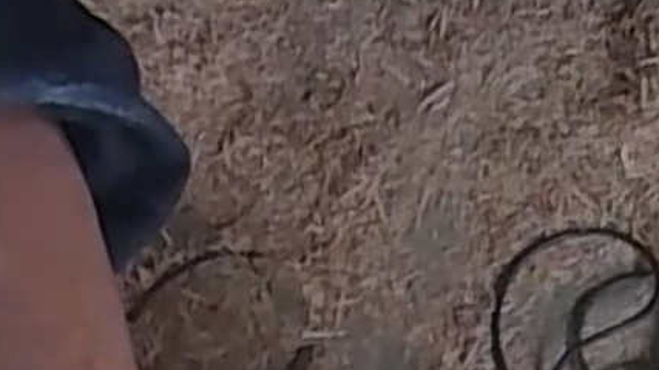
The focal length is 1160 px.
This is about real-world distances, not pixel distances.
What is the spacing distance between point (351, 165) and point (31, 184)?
953mm

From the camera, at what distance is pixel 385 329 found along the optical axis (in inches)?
42.19

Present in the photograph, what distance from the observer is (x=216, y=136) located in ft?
3.872

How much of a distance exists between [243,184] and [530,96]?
292 mm

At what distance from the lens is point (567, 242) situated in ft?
3.522

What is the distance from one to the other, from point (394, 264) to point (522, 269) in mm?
121

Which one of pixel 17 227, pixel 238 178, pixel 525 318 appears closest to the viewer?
pixel 17 227

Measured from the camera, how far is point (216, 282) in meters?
1.104

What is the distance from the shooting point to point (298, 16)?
1174mm

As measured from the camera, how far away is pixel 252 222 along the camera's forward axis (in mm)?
1125

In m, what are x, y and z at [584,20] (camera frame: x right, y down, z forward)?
(0.246, -0.159, 1.116)

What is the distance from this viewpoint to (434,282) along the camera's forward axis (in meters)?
1.076

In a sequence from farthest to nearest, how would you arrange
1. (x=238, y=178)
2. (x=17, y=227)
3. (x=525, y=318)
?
(x=238, y=178), (x=525, y=318), (x=17, y=227)

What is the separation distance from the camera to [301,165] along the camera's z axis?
1149 millimetres

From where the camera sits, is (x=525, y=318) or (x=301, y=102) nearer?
(x=525, y=318)

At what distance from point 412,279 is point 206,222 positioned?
20.3 cm

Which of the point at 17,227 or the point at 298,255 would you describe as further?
the point at 298,255

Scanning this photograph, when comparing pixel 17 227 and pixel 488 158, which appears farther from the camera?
pixel 488 158

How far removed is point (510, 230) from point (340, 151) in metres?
0.184

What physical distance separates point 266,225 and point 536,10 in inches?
13.14

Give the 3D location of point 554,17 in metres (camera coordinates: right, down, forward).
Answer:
(0.217, -0.162, 1.120)

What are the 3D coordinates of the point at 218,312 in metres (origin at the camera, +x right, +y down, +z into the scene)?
(-0.102, 0.119, 1.095)

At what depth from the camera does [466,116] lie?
1148 mm
